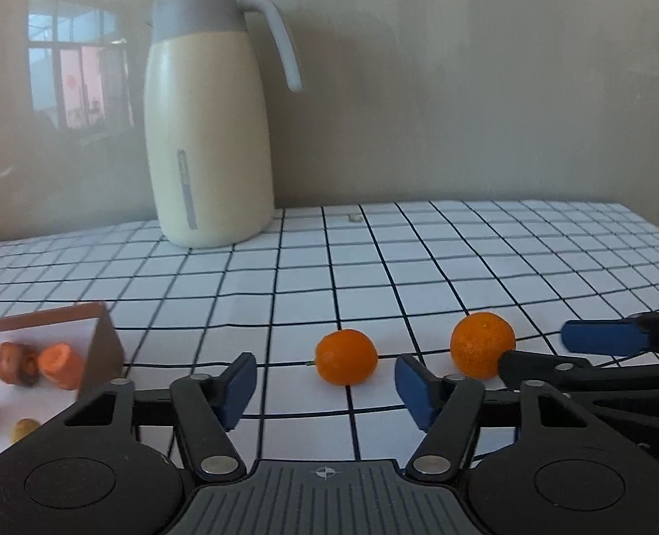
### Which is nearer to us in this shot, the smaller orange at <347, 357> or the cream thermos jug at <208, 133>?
The smaller orange.

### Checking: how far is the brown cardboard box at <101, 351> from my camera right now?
About 176 millimeters.

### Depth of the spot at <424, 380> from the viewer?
About 105 millimeters.

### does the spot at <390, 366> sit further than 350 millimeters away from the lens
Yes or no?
No.

